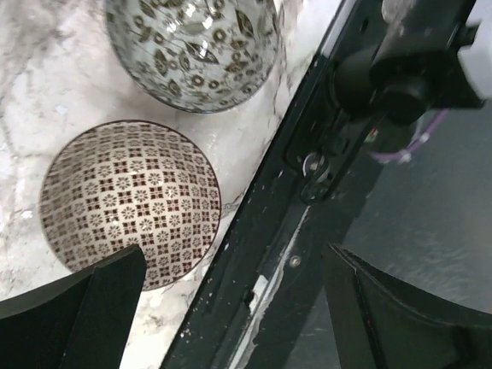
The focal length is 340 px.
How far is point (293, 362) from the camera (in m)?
0.363
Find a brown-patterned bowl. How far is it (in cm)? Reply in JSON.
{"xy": [104, 185], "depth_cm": 20.2}
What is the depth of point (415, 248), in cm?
40.4
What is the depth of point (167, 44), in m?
0.259
